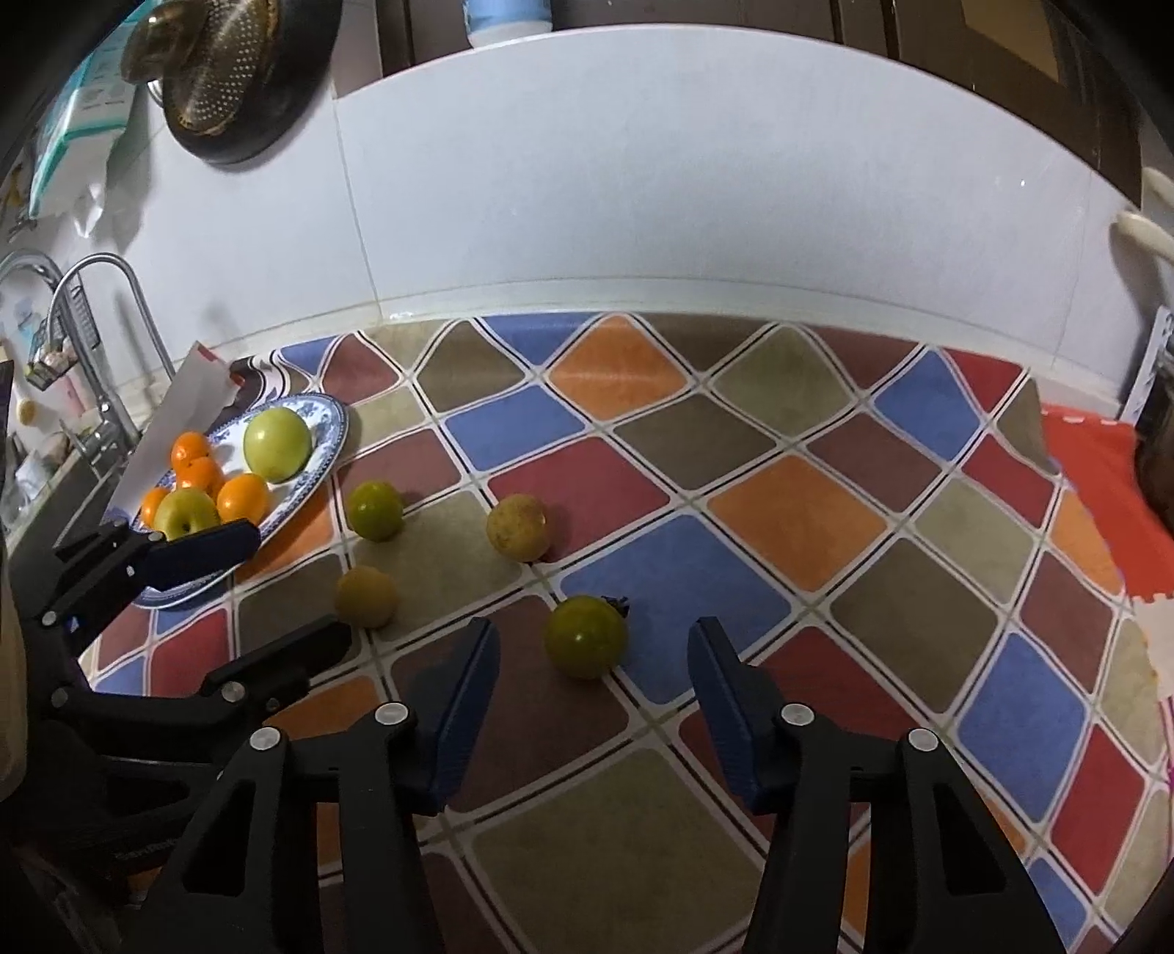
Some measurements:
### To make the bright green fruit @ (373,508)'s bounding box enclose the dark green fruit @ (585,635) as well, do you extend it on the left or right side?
right

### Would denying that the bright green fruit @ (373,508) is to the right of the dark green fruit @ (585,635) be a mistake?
no

